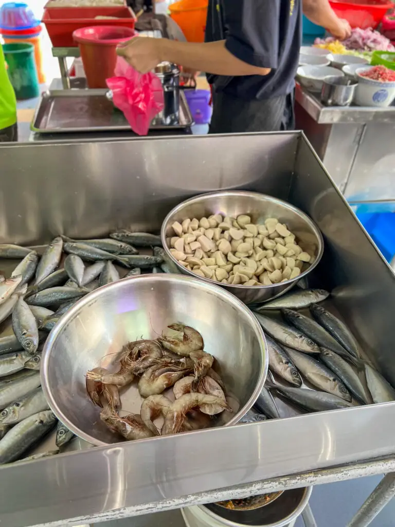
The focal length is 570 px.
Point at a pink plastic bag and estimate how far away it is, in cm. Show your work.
Pixel: (136, 95)
Opposite edges: (118, 57), (147, 133)
Apparent size = √((147 − 118)² + (133 − 57)²) = 81 px
Actual size ≈ 20.1 cm
Depth = focal length × actual size ÷ apparent size = 570 × 20.1 ÷ 81 = 141.4 cm
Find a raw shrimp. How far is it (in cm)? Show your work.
Pixel: (184, 408)
Opposite edges: (161, 428), (213, 395)
Apparent size = √((213 − 161)² + (428 − 395)²) = 62 px
Actual size ≈ 10.0 cm
Depth = focal length × actual size ÷ apparent size = 570 × 10.0 ÷ 62 = 91.9 cm
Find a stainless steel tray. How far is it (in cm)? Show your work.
Pixel: (89, 113)
Opposite edges: (35, 112), (192, 117)
Apparent size = √((192 − 35)² + (117 − 112)²) = 157 px
Actual size ≈ 43.9 cm
Depth = focal length × actual size ÷ apparent size = 570 × 43.9 ÷ 157 = 159.4 cm
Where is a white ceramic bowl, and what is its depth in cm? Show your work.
Pixel: (315, 75)
Opposite edges: (298, 79), (342, 71)
Apparent size = √((342 − 298)² + (79 − 71)²) = 45 px
Actual size ≈ 14.0 cm
Depth = focal length × actual size ÷ apparent size = 570 × 14.0 ÷ 45 = 177.3 cm
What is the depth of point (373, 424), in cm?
84.1
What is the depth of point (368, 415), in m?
0.843
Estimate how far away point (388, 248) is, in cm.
169.6
